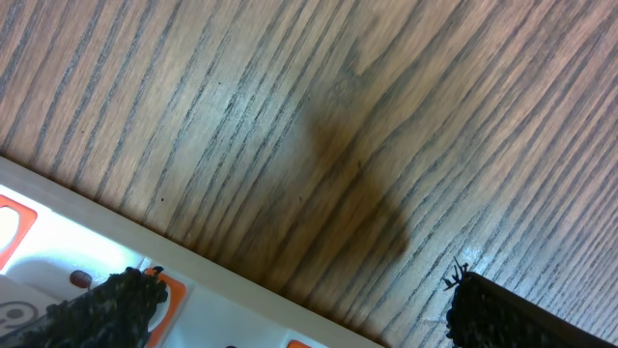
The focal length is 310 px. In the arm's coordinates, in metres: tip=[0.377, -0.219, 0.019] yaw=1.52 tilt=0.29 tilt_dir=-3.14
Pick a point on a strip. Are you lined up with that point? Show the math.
Strip: pixel (213, 284)
Spot straight below the gripper: (307, 253)
Offset right in the picture ≈ -0.032 m
Offset up in the picture ≈ -0.006 m
Picture right, in the arm's axes = (cos(yaw), sin(yaw)) = (cos(1.52), sin(1.52)) = (0.051, 0.999)
Picture up, in the arm's axes = (-sin(yaw), cos(yaw)) = (-0.999, 0.051)
Move = offset right × picture right + offset up × picture up = -0.032 × (0.051, 0.999) + (-0.006) × (-0.999, 0.051) = (0.004, -0.032) m
Target = tip + move = (0.377, -0.219) + (0.004, -0.032) = (0.381, -0.251) m
Distance to move = √(0.004² + (-0.032)²) = 0.032 m
Lined up (within 0.02 m)? 0.032 ≥ 0.02, so no
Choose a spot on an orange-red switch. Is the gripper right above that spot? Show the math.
Orange-red switch: pixel (173, 289)
Spot straight below the gripper: (307, 253)
Offset right in the picture ≈ -0.044 m
Offset up in the picture ≈ -0.005 m
Picture right, in the arm's axes = (cos(yaw), sin(yaw)) = (cos(1.52), sin(1.52)) = (0.051, 0.999)
Picture up, in the arm's axes = (-sin(yaw), cos(yaw)) = (-0.999, 0.051)
Move = offset right × picture right + offset up × picture up = -0.044 × (0.051, 0.999) + (-0.005) × (-0.999, 0.051) = (0.003, -0.044) m
Target = tip + move = (0.377, -0.219) + (0.003, -0.044) = (0.380, -0.263) m
Distance to move = √(0.003² + (-0.044)²) = 0.044 m
Lined up (within 0.02 m)? 0.044 ≥ 0.02, so no
